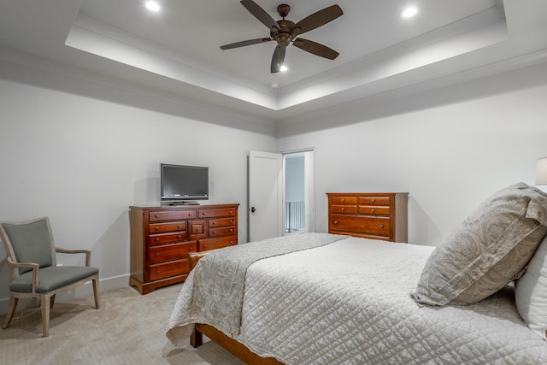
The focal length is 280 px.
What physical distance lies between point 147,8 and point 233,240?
3.16 m

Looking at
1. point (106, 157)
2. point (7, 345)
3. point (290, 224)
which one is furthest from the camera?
point (290, 224)

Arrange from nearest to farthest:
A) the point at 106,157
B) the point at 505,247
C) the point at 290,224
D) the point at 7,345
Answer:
1. the point at 505,247
2. the point at 7,345
3. the point at 106,157
4. the point at 290,224

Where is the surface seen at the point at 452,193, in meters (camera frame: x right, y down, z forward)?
(2.34, 0.15, 3.63)

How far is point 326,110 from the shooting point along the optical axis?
499 centimetres

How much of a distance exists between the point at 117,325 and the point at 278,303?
1911mm

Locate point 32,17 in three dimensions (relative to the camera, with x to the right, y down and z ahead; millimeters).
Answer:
(-2114, -1449, 2441)

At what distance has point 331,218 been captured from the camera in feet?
14.2

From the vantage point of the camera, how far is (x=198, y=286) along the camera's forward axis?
6.82ft

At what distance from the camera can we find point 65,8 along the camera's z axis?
234 cm

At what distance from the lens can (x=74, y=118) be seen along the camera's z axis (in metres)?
3.39

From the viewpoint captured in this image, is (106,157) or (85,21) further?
(106,157)

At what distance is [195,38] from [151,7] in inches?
24.9

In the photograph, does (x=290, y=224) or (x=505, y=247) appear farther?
(x=290, y=224)

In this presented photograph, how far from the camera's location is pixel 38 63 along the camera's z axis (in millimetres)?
3135

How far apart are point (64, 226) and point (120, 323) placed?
147cm

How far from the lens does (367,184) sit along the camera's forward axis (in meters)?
4.47

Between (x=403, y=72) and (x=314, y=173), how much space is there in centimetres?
229

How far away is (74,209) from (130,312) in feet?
4.77

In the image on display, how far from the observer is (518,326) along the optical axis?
38.9 inches

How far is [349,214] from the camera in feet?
13.5

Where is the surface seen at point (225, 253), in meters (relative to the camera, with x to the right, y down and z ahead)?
(-0.36, 0.53, 2.09)

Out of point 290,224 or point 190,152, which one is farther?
point 290,224
